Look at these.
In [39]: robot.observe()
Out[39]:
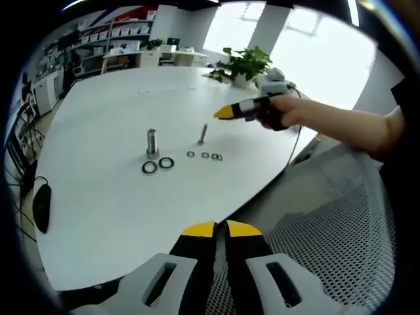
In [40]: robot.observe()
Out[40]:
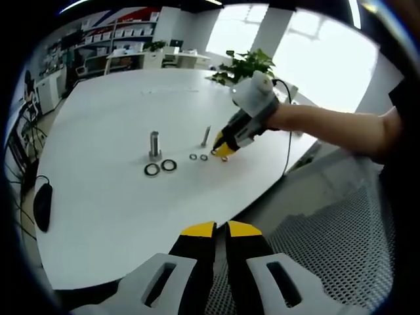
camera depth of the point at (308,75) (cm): 180.0
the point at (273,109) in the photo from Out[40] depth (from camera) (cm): 22.9
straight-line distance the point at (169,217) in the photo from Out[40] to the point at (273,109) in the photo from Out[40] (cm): 26.8
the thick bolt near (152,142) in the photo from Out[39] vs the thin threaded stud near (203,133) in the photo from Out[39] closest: thick bolt
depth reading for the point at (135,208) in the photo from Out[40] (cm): 20.7
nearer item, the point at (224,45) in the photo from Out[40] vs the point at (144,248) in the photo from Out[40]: point at (144,248) in the photo from Out[40]
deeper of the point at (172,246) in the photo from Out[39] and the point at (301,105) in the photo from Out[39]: point at (301,105) in the photo from Out[39]
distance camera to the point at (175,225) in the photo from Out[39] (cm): 21.0
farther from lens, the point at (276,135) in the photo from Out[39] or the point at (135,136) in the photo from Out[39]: point at (276,135) in the photo from Out[39]
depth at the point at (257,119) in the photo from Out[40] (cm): 24.2
